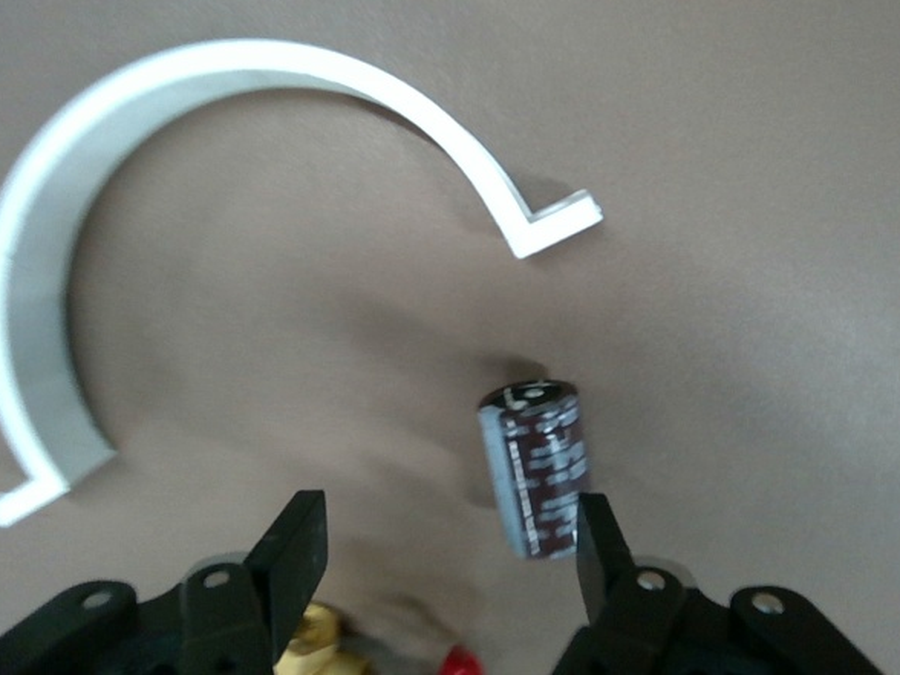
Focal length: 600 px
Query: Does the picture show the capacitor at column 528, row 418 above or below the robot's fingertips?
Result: above
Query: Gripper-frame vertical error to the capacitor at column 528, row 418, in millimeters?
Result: 31 millimeters up
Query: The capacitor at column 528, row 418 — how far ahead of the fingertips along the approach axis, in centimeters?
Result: 1.0 centimeters
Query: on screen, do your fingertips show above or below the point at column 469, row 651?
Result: above
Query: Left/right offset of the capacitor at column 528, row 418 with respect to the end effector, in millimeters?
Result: 22 millimeters to the right
